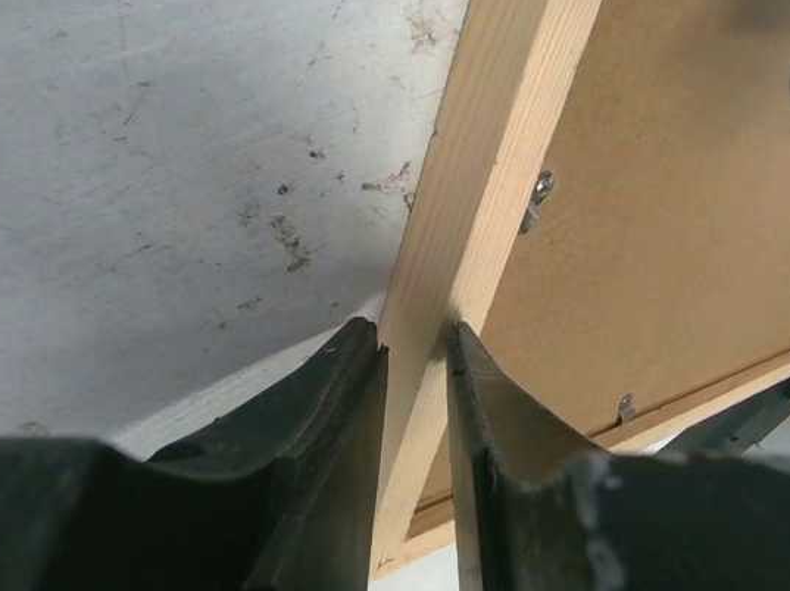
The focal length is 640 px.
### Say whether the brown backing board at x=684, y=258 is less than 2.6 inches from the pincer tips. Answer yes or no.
no

